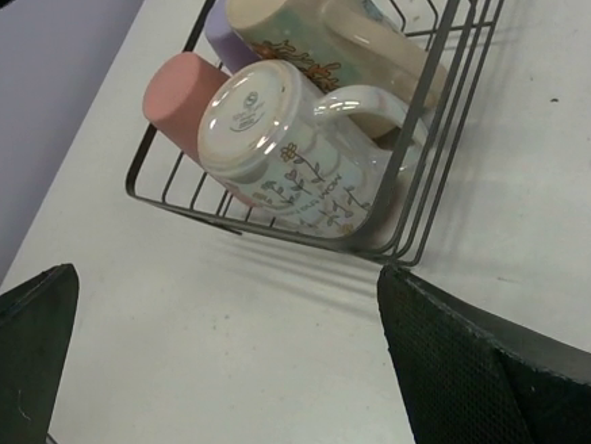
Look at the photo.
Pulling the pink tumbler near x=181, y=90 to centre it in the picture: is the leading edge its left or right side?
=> right
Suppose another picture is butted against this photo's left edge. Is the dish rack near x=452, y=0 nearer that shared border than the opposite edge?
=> no
